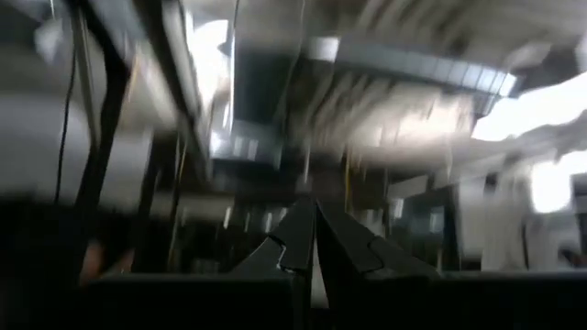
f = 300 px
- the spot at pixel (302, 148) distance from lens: 406.0 cm
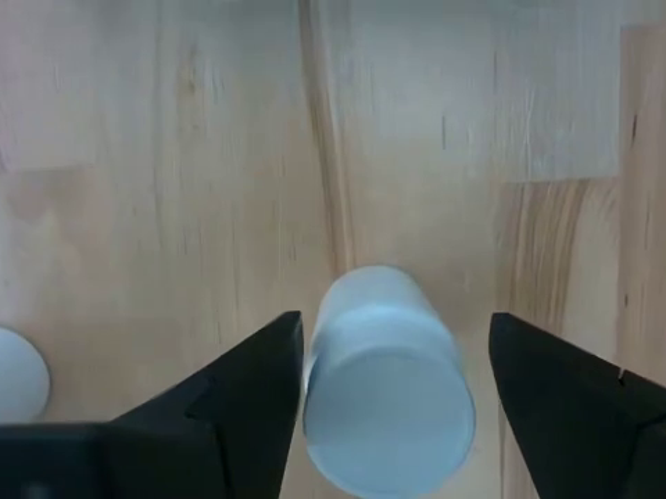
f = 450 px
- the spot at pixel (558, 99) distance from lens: 14.5 cm
